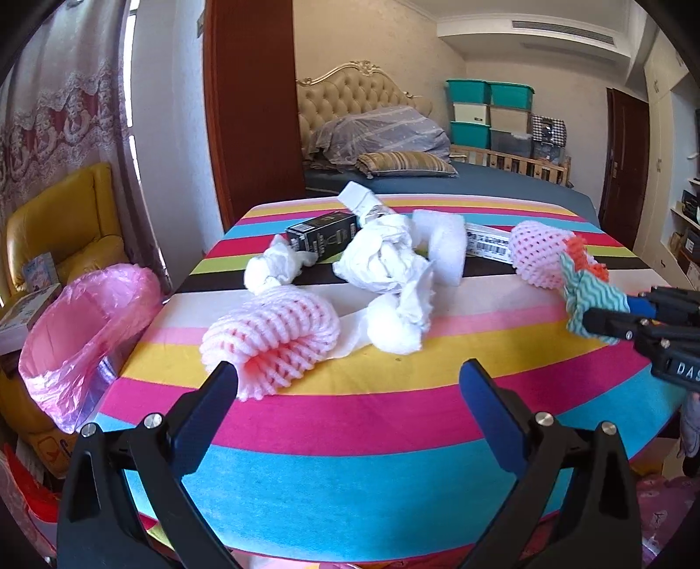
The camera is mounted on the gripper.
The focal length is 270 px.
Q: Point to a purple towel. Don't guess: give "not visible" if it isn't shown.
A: not visible
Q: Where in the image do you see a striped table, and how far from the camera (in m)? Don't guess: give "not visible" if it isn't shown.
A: [350, 420], 0.147 m
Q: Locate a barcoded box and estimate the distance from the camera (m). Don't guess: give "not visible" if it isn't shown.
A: [490, 247], 0.293 m
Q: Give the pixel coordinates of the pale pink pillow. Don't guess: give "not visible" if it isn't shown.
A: not visible
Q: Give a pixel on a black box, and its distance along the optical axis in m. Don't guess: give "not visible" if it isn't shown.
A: [324, 234], 0.304 m
